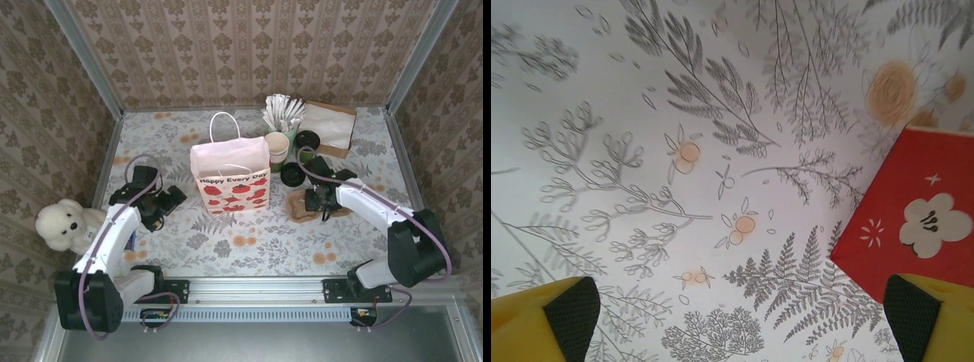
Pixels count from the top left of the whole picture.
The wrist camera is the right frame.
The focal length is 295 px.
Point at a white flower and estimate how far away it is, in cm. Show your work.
Position in the image: (921, 219)
Edge pixels: (901, 241), (955, 210)
Apparent size = √((955 − 901)² + (241 − 210)²) = 62 px
Physical size ≈ 3.3 cm
Depth = focal length × physical size ÷ apparent size = 295 × 3.3 ÷ 62 = 15.7 cm
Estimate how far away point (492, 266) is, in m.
0.144
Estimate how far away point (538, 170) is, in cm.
13.9
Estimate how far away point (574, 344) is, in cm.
8.3
